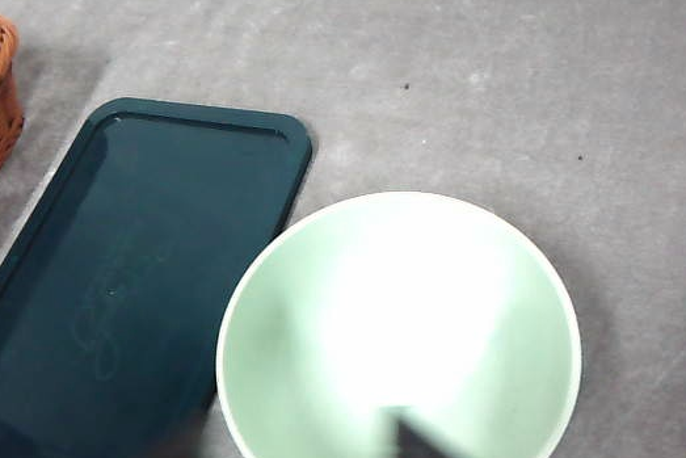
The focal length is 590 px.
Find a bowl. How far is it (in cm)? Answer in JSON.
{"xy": [398, 352], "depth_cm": 28.4}
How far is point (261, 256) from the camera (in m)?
0.258
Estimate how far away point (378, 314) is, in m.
0.293
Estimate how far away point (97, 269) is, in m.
0.343
